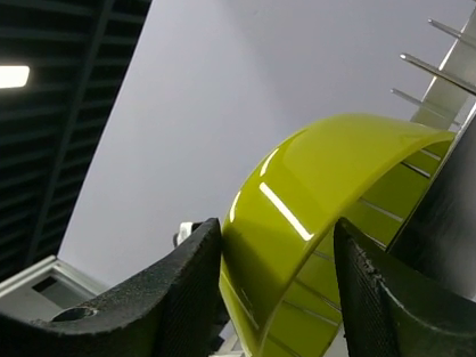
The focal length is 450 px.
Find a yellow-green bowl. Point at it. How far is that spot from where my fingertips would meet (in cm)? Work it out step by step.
Where the fingertips would meet: pixel (279, 216), depth: about 14.9 cm
Yellow-green bowl: pixel (359, 167), depth: about 13.4 cm
Forward = object depth - fingertip depth = 13.4 - 14.9 = -1.5 cm
Right of the fingertips: about 2.4 cm
Down from the fingertips: about -1.6 cm
Total distance = sqrt(forward^2 + right^2 + down^2) = sqrt((-1.5)^2 + 2.4^2 + (-1.6)^2) = 3.3 cm
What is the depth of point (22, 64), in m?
2.395
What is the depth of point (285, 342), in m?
0.172
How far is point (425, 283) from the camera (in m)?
0.088
